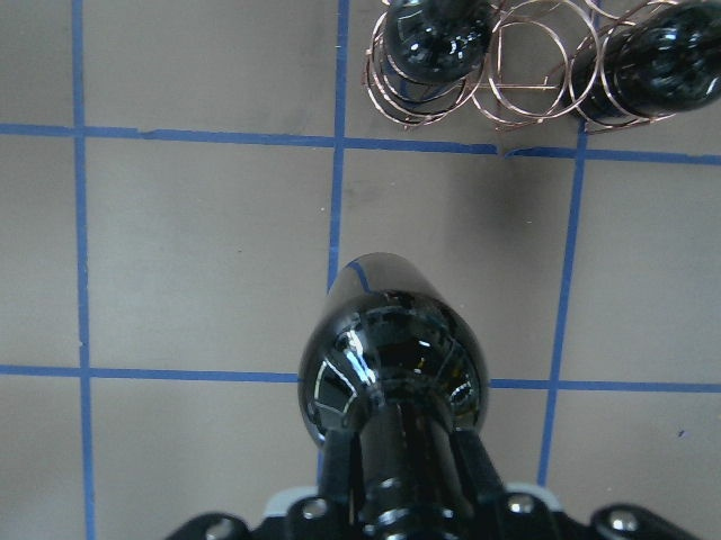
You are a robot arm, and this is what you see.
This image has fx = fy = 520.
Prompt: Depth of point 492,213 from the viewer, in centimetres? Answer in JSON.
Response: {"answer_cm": 51.5}

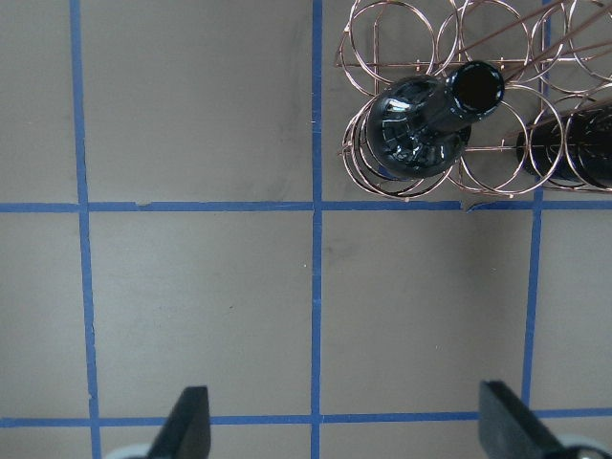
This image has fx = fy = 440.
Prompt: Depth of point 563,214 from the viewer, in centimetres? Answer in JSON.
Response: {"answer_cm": 47.6}

